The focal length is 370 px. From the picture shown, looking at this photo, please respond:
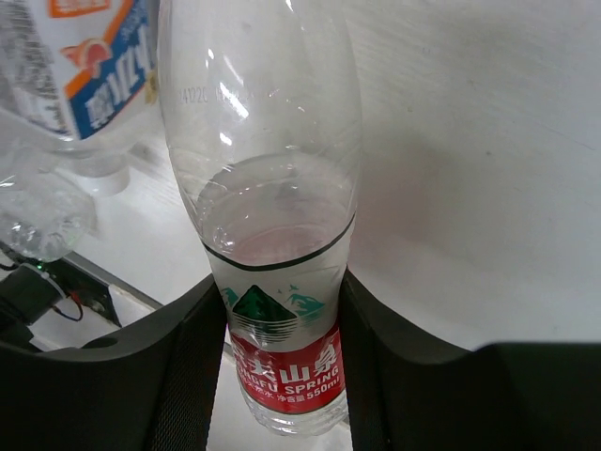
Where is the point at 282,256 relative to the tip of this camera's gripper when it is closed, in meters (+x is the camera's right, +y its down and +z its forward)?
(0.001, -0.009, -0.040)

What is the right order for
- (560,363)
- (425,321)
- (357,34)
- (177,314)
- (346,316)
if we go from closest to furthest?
1. (560,363)
2. (177,314)
3. (346,316)
4. (357,34)
5. (425,321)

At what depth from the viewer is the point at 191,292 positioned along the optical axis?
0.358 ft

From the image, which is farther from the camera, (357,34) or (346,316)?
(357,34)

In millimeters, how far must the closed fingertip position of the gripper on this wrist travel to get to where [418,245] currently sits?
82

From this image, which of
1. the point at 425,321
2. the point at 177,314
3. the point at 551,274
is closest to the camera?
the point at 177,314

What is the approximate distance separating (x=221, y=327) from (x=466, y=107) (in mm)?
122

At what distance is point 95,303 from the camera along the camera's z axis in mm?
468

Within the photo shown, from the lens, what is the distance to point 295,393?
0.457ft

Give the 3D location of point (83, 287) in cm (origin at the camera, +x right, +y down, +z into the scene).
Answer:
(-27.1, 7.1, 45.4)

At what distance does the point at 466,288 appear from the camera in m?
0.197

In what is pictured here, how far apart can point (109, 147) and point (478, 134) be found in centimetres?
17.2

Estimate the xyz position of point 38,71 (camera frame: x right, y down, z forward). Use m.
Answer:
(-0.104, -0.063, 0.144)

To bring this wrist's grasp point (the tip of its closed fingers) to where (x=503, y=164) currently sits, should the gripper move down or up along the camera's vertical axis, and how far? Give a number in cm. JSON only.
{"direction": "up", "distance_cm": 4.4}

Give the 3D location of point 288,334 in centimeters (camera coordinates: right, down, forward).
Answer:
(-0.4, 3.5, 12.4)

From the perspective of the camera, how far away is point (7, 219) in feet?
0.934

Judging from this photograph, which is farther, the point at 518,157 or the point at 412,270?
the point at 412,270

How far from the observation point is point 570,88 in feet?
0.405

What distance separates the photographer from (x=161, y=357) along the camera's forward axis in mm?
71

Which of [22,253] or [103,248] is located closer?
[22,253]

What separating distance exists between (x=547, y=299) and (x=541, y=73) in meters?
0.110

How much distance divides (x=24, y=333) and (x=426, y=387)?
1.658 ft

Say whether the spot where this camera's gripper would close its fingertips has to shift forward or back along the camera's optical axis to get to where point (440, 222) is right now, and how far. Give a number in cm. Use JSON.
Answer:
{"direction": "forward", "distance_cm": 2.9}

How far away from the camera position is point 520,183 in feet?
0.492

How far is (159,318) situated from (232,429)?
557 millimetres

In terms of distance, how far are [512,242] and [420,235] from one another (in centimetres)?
4.2

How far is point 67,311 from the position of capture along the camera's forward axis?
552 millimetres
